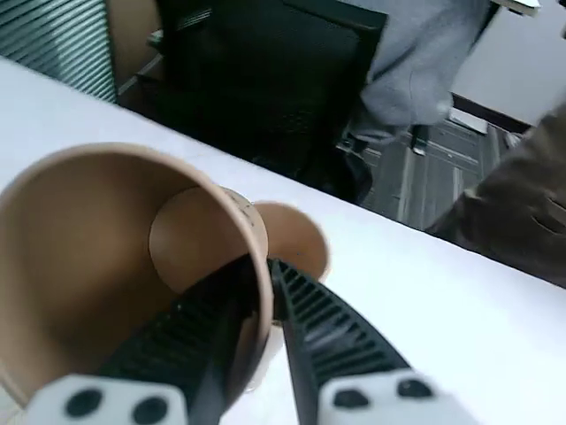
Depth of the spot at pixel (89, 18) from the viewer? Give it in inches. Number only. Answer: 40.5
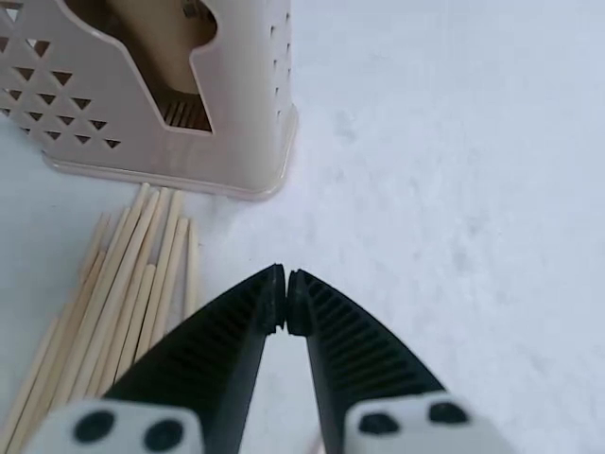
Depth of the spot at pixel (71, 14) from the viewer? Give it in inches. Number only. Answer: 5.3
